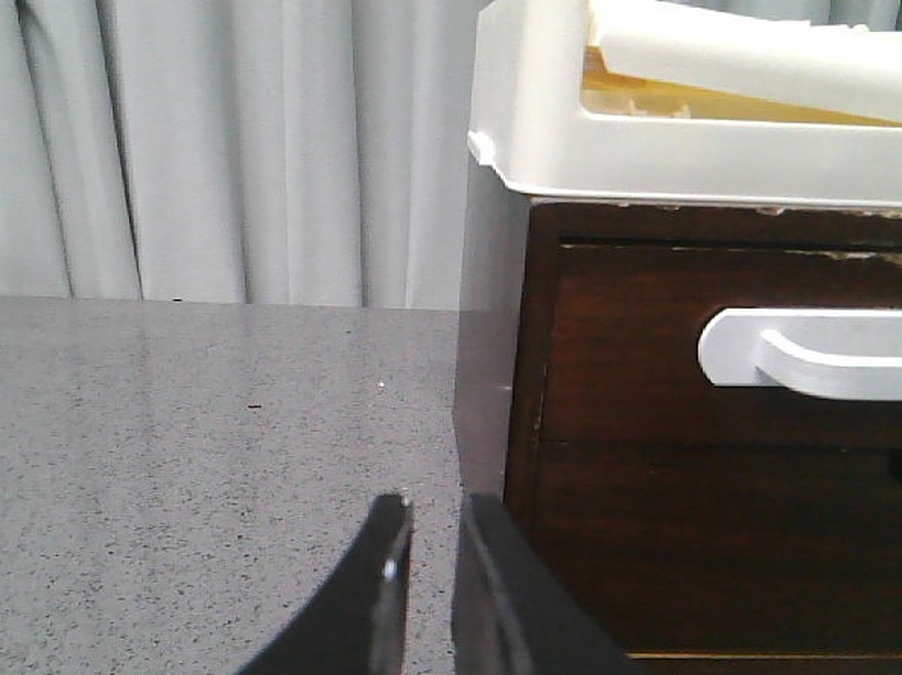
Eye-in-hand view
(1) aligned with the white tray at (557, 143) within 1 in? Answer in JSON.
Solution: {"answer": false}
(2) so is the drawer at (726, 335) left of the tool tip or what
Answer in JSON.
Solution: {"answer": false}
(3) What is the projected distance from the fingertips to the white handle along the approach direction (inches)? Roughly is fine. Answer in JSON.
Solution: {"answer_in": 6}
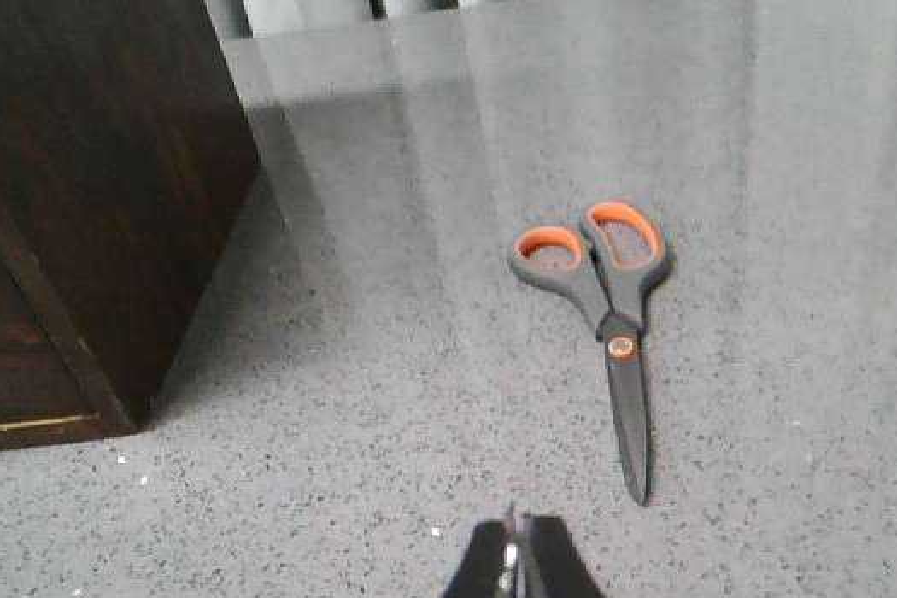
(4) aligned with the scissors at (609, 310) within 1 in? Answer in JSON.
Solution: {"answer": false}
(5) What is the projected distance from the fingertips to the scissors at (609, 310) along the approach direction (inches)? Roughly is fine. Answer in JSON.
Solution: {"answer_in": 10}
